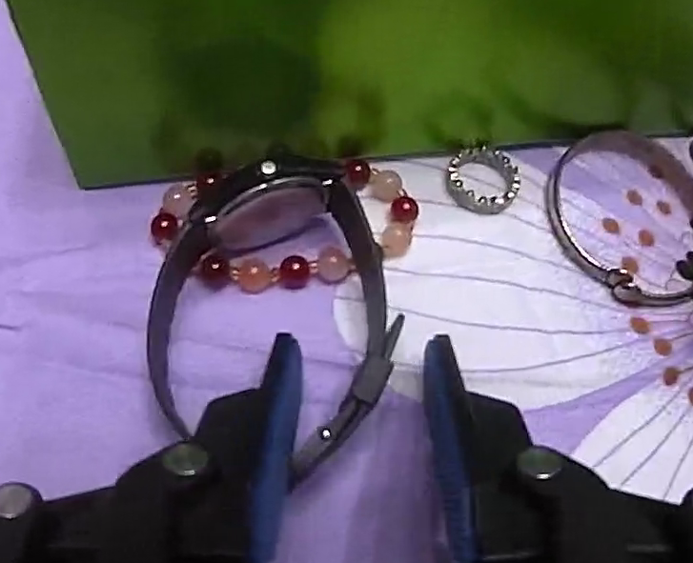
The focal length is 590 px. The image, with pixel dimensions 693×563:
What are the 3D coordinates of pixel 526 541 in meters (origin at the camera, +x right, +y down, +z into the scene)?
(0.024, 0.036, 0.071)

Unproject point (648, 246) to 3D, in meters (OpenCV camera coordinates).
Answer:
(0.094, -0.009, 0.165)

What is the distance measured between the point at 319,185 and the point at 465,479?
0.254 ft

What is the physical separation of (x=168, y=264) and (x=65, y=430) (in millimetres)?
48

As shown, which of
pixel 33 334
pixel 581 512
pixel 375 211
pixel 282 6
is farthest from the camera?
pixel 375 211

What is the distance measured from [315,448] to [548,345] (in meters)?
0.066

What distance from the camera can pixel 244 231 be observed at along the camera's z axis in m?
0.140

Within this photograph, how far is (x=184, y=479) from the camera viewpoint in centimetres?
7.8

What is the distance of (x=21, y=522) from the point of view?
0.066 metres

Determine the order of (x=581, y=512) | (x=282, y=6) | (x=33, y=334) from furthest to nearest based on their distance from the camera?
(x=33, y=334) > (x=282, y=6) > (x=581, y=512)

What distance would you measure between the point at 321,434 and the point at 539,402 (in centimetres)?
5.5

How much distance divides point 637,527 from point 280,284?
101 mm

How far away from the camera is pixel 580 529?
6.7cm

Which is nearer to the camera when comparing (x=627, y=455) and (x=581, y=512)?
(x=581, y=512)

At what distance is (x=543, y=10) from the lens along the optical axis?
0.124m

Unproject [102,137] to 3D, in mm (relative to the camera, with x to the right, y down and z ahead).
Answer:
(-62, -35, 136)

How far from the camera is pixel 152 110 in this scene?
5.18 inches

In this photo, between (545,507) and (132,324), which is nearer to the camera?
(545,507)

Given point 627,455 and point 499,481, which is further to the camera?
point 627,455

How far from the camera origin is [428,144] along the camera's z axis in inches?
6.51

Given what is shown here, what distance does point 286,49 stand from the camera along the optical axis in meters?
0.123

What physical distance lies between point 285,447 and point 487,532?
0.041 metres

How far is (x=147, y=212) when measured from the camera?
0.152 meters
